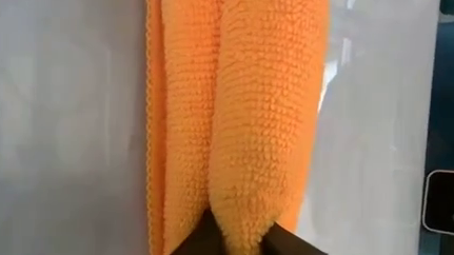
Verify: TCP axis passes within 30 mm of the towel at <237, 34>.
nope

